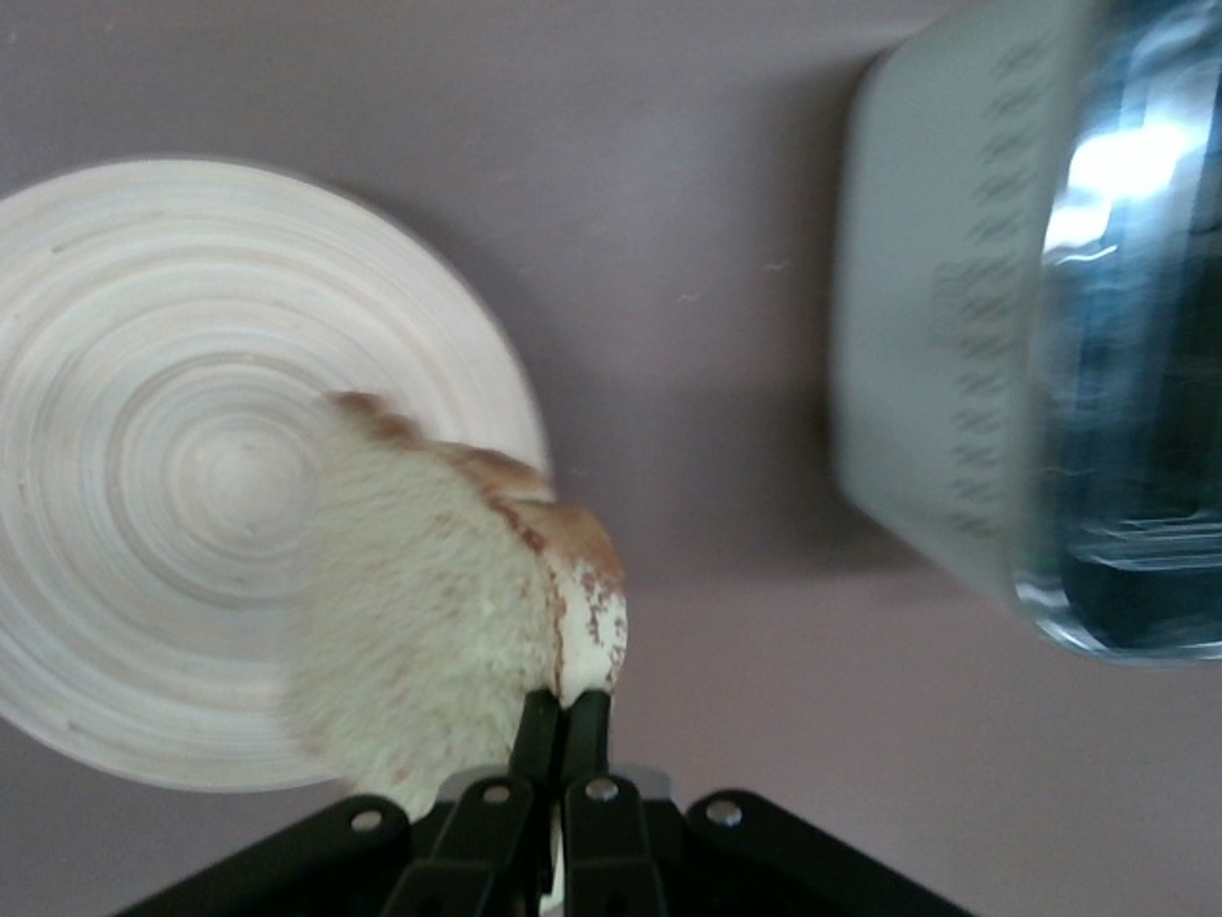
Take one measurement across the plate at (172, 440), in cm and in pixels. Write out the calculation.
True size ≈ 31.3 cm
Opposite edges: (273, 172), (273, 788)
Apparent size = 788 − 172 = 616 px
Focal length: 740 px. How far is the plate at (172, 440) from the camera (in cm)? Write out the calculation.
Distance = focal length × true size ÷ apparent size = 740 × 31.3 ÷ 616 = 37.6 cm
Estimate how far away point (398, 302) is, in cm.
33.9
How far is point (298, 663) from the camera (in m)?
0.193
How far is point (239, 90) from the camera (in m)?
0.328
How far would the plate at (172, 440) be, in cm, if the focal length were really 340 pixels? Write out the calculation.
Distance = focal length × true size ÷ apparent size = 340 × 31.3 ÷ 616 = 17.3 cm
